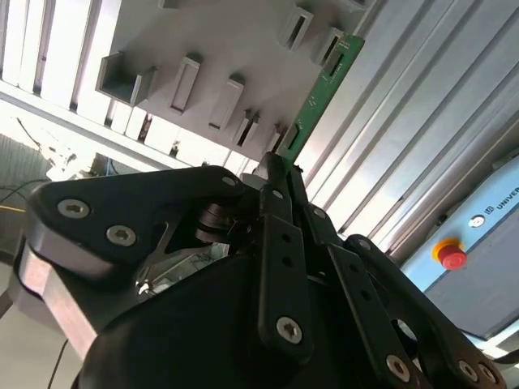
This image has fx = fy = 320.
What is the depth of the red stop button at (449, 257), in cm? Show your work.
Actual span ≈ 3.7 cm
Edge pixels: (442, 239), (455, 269)
Apparent span = sqrt((455 - 442)^2 + (269 - 239)^2) = 33 px
Distance = focal length * actual span / apparent span = 320 * 3.7 / 33 = 35.9 cm
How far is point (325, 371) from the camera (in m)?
0.069
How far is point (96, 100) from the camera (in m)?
0.350
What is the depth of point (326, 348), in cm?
7.5
